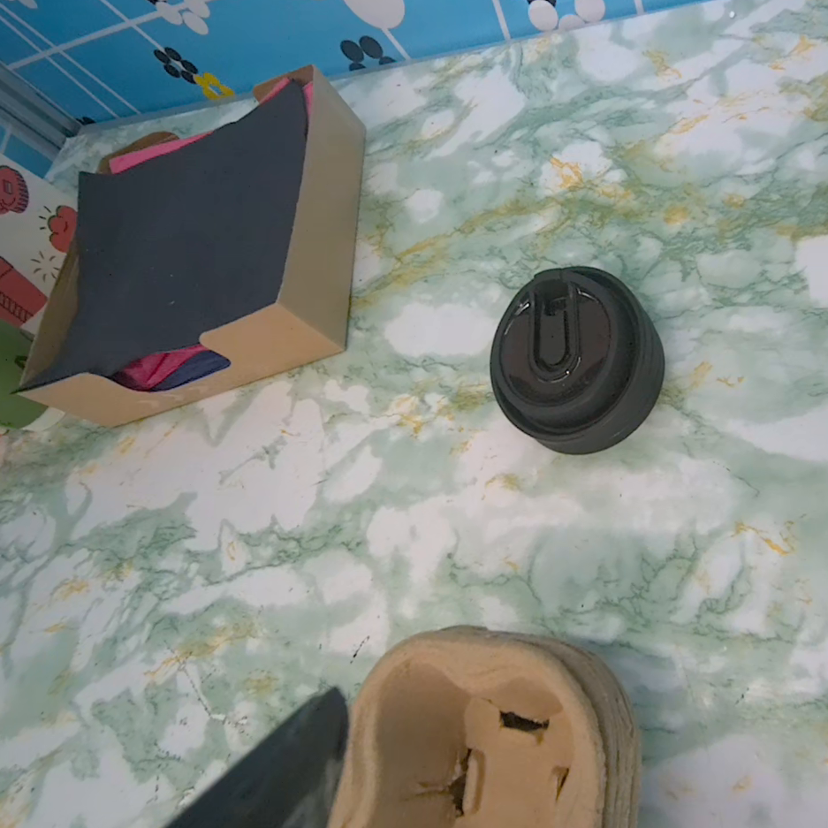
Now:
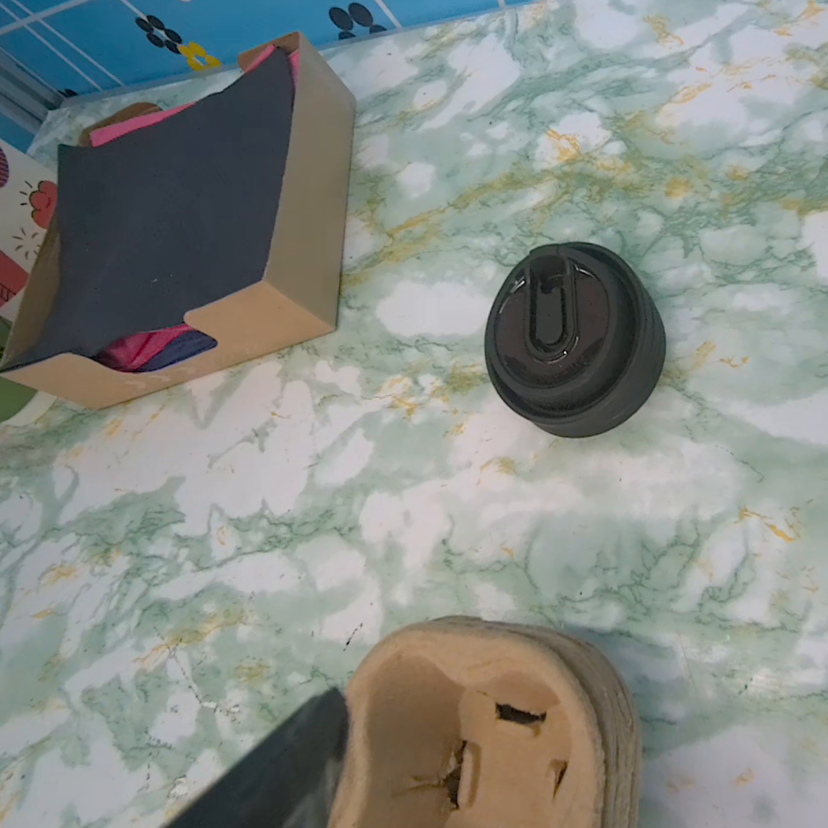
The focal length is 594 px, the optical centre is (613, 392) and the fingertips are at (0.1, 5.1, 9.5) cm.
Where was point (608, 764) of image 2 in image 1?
[609, 767]
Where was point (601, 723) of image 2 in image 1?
[602, 727]
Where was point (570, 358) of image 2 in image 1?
[572, 377]
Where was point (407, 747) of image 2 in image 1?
[415, 753]
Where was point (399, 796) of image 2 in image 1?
[407, 802]
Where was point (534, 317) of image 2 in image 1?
[538, 338]
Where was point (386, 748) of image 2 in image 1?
[394, 754]
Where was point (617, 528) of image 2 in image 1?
[617, 542]
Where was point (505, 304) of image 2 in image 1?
[510, 325]
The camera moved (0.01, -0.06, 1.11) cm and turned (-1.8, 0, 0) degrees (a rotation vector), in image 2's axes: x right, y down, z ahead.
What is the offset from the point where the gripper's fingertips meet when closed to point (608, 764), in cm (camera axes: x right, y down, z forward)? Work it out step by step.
Same point in image 1: (609, 767)
Lens distortion: small
Without the rotation = (609, 767) rotated by (1.8, 0, 0) degrees = (609, 741)
Disparity in y = 741 - 764 = -23 px
Pixels from centre = 741 - 392 = 349 px
Depth = (focal length · move down - pixels from centre · move ahead) / disparity = (594 · (-0.06) - 349 · 1.11) / (-23) = (-35.64 - 387.39) / (-23) = -423.03 / (-23) = 18.4 cm
Right of the camera ≈ -0.2 cm
Down from the camera ≈ 10.8 cm
From the fingertips = (right, down, depth) - fingertips = (-0.2, 10.8, 18.4) - (0.1, 5.1, 9.5) = (-0.3, 5.7, 8.9) cm
Is that point where the fingertips would close? no
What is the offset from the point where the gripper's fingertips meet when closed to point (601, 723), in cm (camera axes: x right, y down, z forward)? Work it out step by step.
Same point in image 1: (602, 727)
Lens distortion: small
Without the rotation = (602, 727) rotated by (1.8, 0, 0) degrees = (602, 703)
Disparity in y = 703 - 723 = -20 px
Pixels from centre = 703 - 392 = 311 px
Depth = (focal length · move down - pixels from centre · move ahead) / disparity = (594 · (-0.06) - 311 · 1.11) / (-20) = (-35.64 - 345.21) / (-20) = -380.85 / (-20) = 19.0 cm
Right of the camera ≈ -0.4 cm
Down from the camera ≈ 9.8 cm
From the fingertips = (right, down, depth) - fingertips = (-0.4, 9.8, 19.0) - (0.1, 5.1, 9.5) = (-0.5, 4.7, 9.5) cm
Is that point where the fingertips would close? no
